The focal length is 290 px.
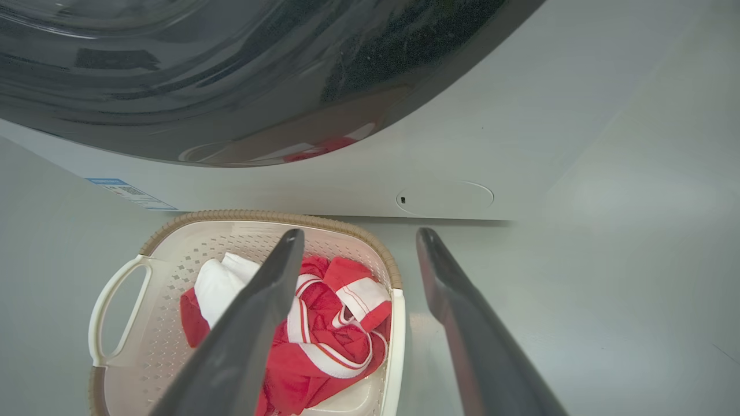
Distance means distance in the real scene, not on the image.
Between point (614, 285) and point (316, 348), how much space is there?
1.191 feet

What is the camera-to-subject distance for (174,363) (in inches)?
11.99

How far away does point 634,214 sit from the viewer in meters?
0.37

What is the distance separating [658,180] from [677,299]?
6.43 inches

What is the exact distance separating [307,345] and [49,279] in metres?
0.57

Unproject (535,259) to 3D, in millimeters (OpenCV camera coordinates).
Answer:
(219, 37, 377)

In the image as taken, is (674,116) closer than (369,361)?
No

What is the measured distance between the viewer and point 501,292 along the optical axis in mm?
370

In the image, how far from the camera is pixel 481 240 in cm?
40.1

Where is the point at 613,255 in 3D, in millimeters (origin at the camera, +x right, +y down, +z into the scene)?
(309, 32, 357)

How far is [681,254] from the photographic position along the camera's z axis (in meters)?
0.34

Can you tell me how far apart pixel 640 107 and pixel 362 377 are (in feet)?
1.82

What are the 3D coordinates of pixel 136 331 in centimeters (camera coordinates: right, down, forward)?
(-23.2, 10.0, 27.5)

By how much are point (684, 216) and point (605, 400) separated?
25.8 cm

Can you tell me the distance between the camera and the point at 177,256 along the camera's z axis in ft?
1.02

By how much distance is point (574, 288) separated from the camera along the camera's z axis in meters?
0.35

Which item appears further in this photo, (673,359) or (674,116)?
(674,116)

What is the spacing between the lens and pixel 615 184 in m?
0.39

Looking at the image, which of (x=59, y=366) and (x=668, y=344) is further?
(x=59, y=366)

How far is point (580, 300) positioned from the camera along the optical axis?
347mm

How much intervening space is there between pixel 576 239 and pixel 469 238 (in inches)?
5.32
